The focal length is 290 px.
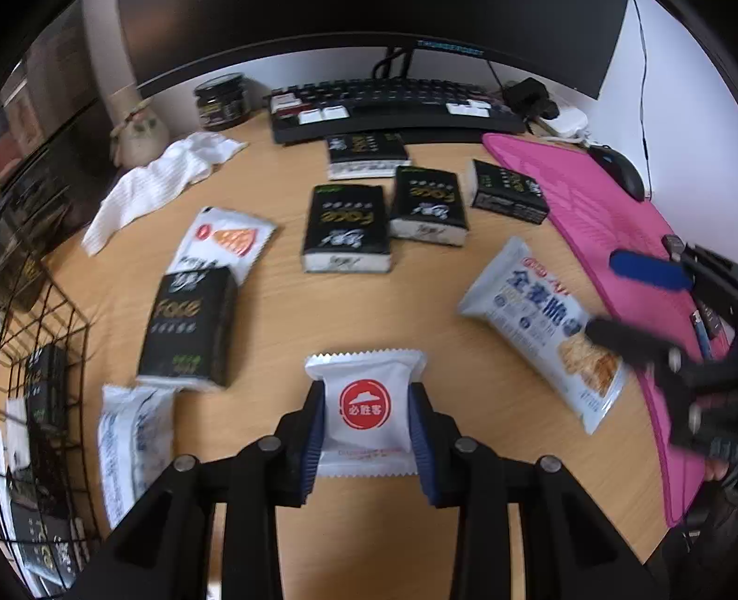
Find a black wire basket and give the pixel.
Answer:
(45, 394)

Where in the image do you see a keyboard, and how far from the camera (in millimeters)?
[395, 106], 249 millimeters

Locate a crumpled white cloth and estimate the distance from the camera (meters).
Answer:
[157, 183], 0.183 meters

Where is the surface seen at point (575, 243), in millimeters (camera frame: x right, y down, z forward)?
(168, -48, 186)

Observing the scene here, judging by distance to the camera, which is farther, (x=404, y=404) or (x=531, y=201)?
(x=531, y=201)

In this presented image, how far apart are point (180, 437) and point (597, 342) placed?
20.7cm

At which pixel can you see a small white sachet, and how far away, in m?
(366, 412), 0.105 m

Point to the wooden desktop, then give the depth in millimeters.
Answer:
(284, 324), 142 millimeters

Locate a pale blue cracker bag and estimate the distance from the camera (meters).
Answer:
(543,331), 0.121 meters

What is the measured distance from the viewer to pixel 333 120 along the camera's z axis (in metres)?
0.23

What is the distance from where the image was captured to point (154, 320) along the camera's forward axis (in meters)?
0.12

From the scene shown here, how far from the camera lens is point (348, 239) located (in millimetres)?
147

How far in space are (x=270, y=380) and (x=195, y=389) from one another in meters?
0.04

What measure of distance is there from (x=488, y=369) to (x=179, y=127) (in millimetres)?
434

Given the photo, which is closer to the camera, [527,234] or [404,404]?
[404,404]

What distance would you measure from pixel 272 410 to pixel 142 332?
10.1 centimetres

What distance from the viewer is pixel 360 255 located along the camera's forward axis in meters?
0.14

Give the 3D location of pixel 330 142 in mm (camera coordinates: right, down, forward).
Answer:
(-30, -127, 204)

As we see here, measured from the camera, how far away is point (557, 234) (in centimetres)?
19.5

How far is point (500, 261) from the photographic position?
14.5 centimetres

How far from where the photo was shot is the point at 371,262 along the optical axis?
0.494 ft

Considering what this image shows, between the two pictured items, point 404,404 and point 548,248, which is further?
point 548,248

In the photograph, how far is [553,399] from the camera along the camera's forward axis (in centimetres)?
12.5
